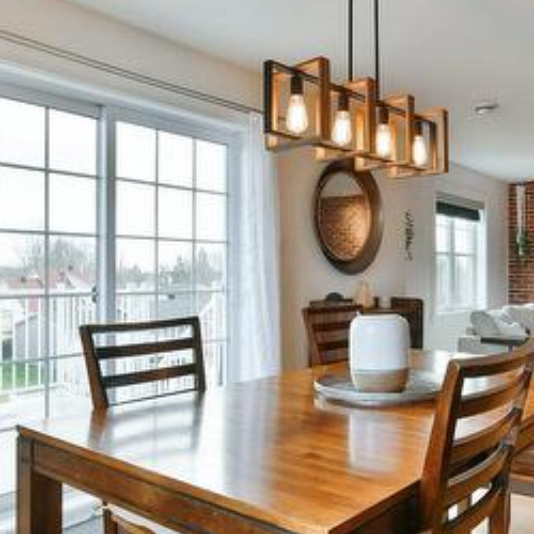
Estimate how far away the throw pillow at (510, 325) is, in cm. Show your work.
Edges: (495, 309), (521, 337)
Real size ~ 34.5 cm
Size in the image = sqrt((521 - 495)**2 + (337 - 309)**2) = 38 px
Focal length ~ 580 px
Distance = focal length * real size / size in the image = 580 * 34.5 / 38 = 526.6 cm
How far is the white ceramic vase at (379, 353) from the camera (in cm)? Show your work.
Edges: (379, 313), (379, 393)
Real size ~ 24.8 cm
Size in the image = 393 - 313 = 80 px
Distance = focal length * real size / size in the image = 580 * 24.8 / 80 = 179.8 cm
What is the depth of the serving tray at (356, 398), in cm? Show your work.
Edges: (314, 390), (439, 387)
Real size ~ 38.7 cm
Size in the image = sqrt((439 - 314)**2 + (390 - 387)**2) = 125 px
Distance = focal length * real size / size in the image = 580 * 38.7 / 125 = 179.6 cm
